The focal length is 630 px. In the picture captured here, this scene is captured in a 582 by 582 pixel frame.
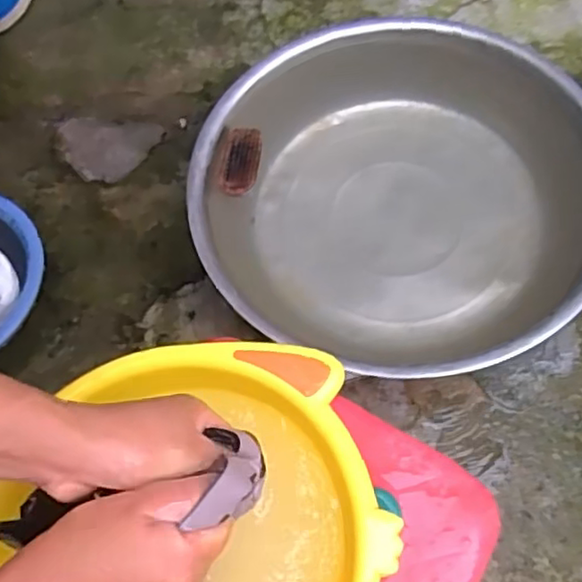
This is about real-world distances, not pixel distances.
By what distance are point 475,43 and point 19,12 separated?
97.4 cm

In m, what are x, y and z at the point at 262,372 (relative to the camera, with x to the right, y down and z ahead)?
(-0.019, 0.057, 0.446)

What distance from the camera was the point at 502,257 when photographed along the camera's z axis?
1.00 meters

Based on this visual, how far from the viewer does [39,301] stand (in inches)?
42.80

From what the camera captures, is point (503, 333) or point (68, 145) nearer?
point (503, 333)

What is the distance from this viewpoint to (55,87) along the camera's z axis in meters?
1.35

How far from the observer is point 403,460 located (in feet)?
1.59

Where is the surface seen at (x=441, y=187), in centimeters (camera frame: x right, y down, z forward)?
(25.9, -17.9, 107.2)

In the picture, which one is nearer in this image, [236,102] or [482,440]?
[482,440]

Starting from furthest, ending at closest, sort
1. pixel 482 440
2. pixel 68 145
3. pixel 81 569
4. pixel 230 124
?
pixel 68 145, pixel 230 124, pixel 482 440, pixel 81 569

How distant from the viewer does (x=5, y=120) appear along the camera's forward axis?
4.369 ft

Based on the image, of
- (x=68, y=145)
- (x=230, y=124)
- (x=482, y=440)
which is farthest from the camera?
(x=68, y=145)

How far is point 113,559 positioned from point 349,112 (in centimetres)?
96.8

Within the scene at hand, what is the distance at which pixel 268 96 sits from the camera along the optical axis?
1.12 metres

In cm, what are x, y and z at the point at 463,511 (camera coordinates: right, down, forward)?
(13.0, 16.5, 46.6)

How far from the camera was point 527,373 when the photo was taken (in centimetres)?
97.8

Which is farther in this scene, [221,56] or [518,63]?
[221,56]

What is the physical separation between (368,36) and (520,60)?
263 millimetres

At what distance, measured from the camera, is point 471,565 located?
448mm

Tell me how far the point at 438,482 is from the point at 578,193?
67.8 centimetres

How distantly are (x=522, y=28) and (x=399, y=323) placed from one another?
0.70m

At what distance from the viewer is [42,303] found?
1083mm

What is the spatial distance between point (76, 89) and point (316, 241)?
0.66m
